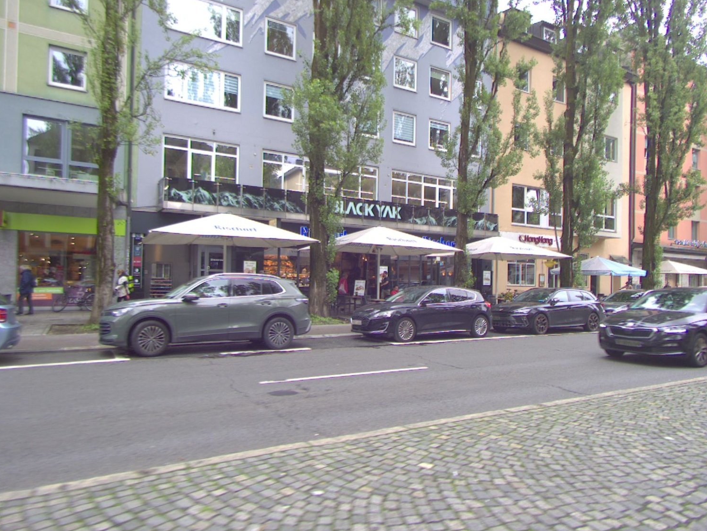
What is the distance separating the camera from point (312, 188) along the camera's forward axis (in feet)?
55.4

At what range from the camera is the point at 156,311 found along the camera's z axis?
9.19m

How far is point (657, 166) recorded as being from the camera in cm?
2676

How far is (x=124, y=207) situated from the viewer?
18.8 m

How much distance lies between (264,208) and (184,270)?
530 cm

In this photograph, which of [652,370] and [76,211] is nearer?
[652,370]

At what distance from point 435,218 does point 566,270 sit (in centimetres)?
700

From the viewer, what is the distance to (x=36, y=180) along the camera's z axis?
15.7m

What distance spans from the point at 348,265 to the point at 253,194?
14318 mm

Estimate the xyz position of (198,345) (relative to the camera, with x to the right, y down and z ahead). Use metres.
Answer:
(-3.46, 1.72, 10.34)

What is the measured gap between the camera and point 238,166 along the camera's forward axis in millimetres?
21251

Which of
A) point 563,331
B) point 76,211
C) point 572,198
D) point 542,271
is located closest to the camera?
point 563,331

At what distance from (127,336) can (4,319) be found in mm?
2054

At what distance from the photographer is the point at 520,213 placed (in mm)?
30699

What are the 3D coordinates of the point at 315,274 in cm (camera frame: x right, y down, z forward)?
(-137, 32, 1678)

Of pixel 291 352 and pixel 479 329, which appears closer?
pixel 291 352

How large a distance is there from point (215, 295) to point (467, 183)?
44.5 ft

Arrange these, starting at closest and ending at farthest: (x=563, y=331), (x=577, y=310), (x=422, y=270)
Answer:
(x=563, y=331) → (x=577, y=310) → (x=422, y=270)

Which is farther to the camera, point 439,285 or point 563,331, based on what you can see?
point 439,285

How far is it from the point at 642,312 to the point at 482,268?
62.5ft

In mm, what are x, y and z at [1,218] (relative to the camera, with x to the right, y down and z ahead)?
(-12361, -1604, 16204)

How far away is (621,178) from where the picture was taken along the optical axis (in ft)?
116

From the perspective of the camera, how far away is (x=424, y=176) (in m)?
27.6
